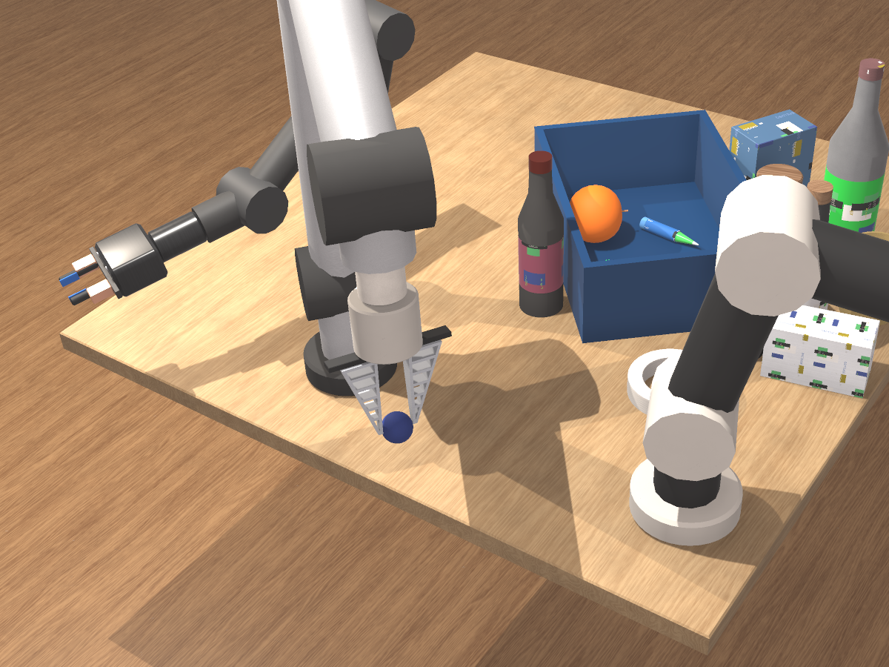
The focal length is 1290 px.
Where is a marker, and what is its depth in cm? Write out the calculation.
Location: (664, 231)
Endpoints: (640, 221), (698, 244)
Span in pixels = sqrt((698 - 640)^2 + (244 - 221)^2) = 62 px
Real span: about 9.4 cm
Depth = focal length * real span / span in pixels = 1290 * 9.4 / 62 = 195.6 cm
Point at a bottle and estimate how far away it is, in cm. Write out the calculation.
Location: (541, 242)
Endpoints: (518, 233), (563, 233)
Span in pixels = 563 - 518 = 45 px
Real span: about 5.9 cm
Depth = focal length * real span / span in pixels = 1290 * 5.9 / 45 = 169.1 cm
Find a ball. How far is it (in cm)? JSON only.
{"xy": [397, 427], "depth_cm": 126.6}
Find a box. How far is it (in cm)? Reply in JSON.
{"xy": [821, 350], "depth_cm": 155.9}
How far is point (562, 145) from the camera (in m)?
1.934
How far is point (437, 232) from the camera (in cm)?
192.5
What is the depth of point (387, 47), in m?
1.629
